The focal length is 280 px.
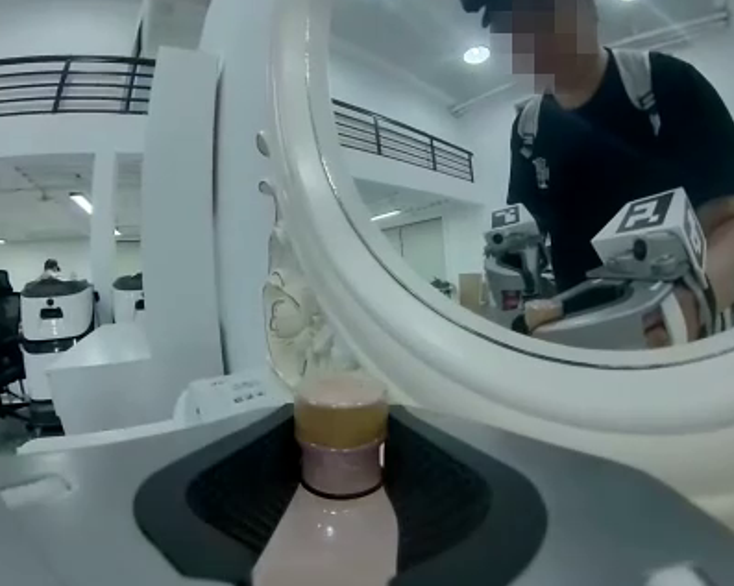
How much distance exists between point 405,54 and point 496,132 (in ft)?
6.624

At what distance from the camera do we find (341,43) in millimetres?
3075

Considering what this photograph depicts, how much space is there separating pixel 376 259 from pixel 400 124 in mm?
4440

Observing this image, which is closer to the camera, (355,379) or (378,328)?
(355,379)

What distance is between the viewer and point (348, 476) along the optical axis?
8.9 cm

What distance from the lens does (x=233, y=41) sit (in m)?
0.685

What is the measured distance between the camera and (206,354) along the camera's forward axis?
2.852 feet

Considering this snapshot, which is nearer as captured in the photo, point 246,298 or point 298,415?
point 298,415

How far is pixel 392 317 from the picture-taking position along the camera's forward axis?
0.164 m

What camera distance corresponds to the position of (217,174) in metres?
0.842

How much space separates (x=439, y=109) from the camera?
169.67 inches

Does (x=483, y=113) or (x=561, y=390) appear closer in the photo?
(x=561, y=390)

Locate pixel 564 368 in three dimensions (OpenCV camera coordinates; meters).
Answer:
(0.087, 0.034, 0.108)

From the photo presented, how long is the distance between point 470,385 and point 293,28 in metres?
0.411

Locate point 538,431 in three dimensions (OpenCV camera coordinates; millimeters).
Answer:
(67, 55, 96)

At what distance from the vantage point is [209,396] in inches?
11.31

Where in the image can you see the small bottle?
(320, 548)

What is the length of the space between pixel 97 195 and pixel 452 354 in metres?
3.248
